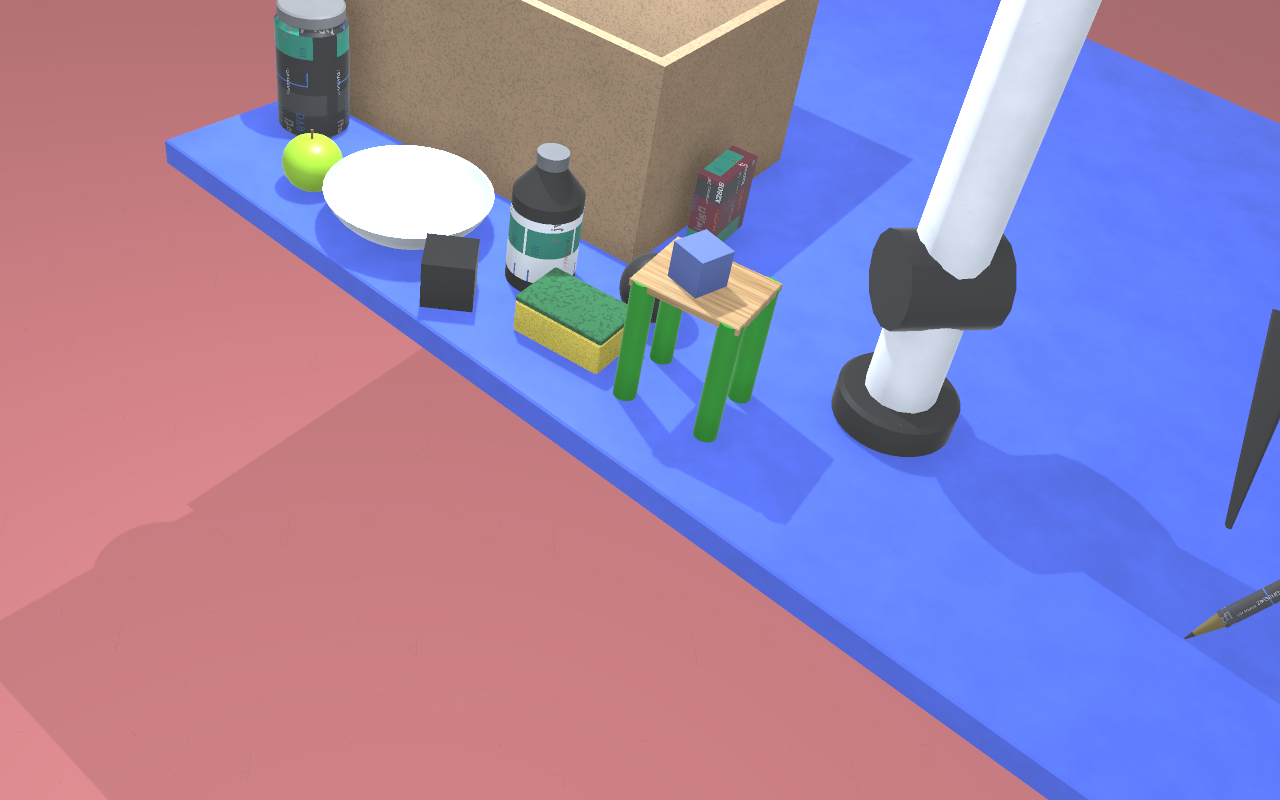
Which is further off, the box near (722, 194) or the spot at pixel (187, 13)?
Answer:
The spot at pixel (187, 13).
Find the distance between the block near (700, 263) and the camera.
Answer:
104 centimeters.
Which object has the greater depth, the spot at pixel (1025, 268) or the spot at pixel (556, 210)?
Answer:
The spot at pixel (1025, 268).
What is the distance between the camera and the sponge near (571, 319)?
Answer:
116 centimeters.
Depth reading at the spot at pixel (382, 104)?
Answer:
141 centimeters.
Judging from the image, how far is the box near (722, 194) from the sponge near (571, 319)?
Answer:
23 centimeters.
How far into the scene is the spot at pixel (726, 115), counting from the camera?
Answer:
132 centimeters.
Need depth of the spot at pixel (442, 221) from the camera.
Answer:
131 centimeters.
